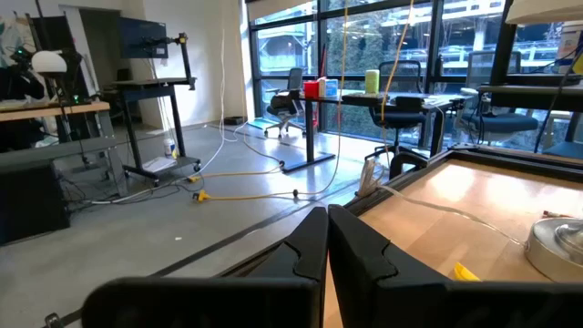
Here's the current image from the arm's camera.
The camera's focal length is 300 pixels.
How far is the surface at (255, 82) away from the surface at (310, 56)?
123.0 cm
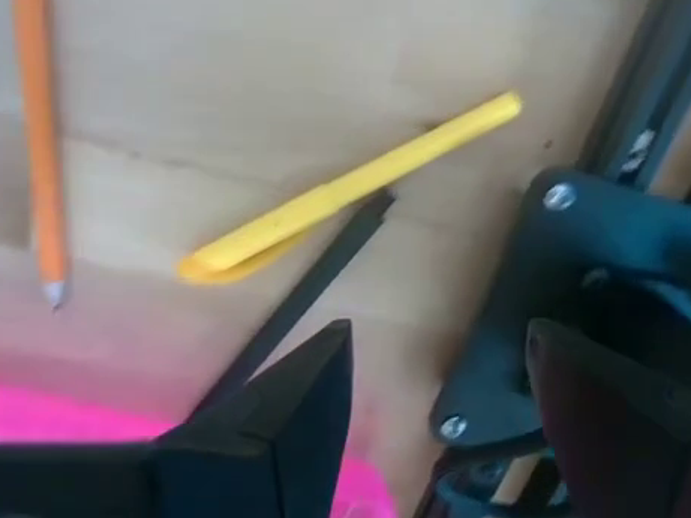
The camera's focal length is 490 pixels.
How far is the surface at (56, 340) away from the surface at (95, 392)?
2.9 cm
